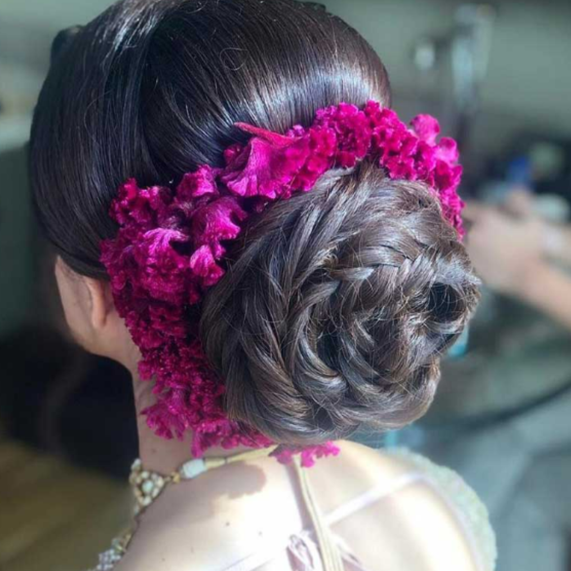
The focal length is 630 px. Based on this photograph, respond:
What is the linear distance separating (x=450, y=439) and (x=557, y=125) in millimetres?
470

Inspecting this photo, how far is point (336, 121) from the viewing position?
0.46 meters

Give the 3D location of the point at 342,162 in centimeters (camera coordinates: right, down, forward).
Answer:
(4, -9, 45)

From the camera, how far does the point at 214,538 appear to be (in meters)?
0.58

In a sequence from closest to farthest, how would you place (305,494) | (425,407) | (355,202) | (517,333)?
(355,202) < (425,407) < (305,494) < (517,333)

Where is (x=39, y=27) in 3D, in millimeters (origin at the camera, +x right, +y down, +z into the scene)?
(-337, -353, 857)

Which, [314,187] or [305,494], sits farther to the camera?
[305,494]

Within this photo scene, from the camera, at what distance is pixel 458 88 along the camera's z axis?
0.90 m

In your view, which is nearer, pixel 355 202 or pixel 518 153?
pixel 355 202

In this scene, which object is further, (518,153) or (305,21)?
(518,153)

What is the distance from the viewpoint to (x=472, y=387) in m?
0.87

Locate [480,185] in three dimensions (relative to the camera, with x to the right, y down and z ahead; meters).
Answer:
(0.28, -0.14, 0.90)

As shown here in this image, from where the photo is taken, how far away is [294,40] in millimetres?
496

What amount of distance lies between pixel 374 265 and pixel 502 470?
53cm

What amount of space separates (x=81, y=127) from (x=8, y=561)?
32.2 inches

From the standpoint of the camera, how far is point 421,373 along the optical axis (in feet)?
1.59

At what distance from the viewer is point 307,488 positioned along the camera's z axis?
64 centimetres

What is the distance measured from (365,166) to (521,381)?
57 centimetres

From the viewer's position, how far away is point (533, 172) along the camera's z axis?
2.97 ft

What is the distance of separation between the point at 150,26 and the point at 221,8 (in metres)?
0.07

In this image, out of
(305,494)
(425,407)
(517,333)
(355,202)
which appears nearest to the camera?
(355,202)

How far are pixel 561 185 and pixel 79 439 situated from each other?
91 cm

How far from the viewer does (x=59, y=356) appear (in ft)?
3.49
